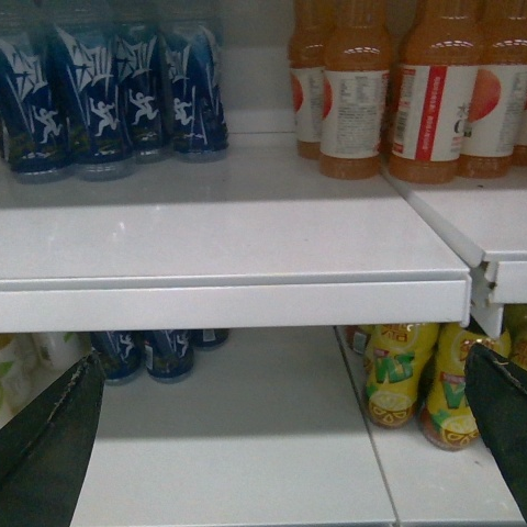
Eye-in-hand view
Question: Along the direction of approach, how far does the yellow juice bottle at (357,52) lie ahead of the tips?
Answer: approximately 14.7 in

Question: Give me the in-plane correction for aiming the gripper at the yellow juice bottle at (357,52).
Answer: right: 3.9 in, up: 1.6 in

